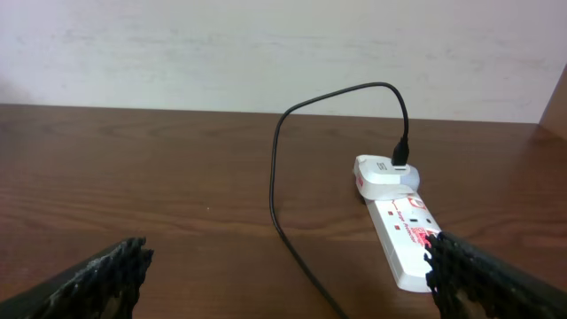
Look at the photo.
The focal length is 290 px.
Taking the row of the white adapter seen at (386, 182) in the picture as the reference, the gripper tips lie below it.
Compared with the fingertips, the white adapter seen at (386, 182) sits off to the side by 12 cm right.
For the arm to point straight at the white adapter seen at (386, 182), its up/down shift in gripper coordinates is 9 cm down.
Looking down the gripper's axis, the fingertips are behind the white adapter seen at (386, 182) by 22 cm.
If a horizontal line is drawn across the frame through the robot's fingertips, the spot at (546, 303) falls below it.
